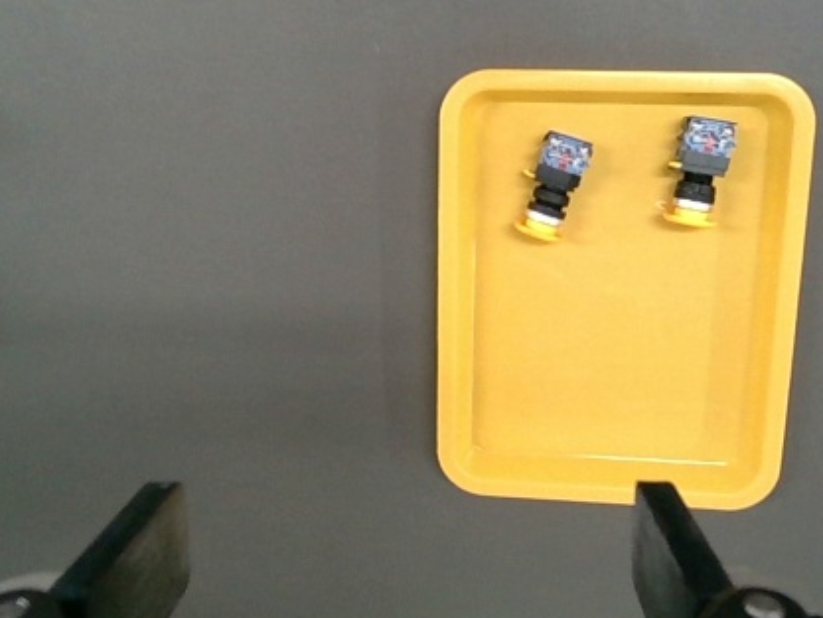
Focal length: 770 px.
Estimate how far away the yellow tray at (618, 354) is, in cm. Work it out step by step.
Physical span ≈ 33.6 cm
Edge pixels: (617, 501), (628, 73)
Span in pixels = √((628 − 617)² + (501 − 73)²) = 428 px
Distance from the camera = focal length × physical span / span in pixels = 770 × 33.6 / 428 = 60.4 cm
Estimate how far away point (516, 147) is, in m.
0.585
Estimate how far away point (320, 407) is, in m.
0.649
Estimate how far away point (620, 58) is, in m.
0.566
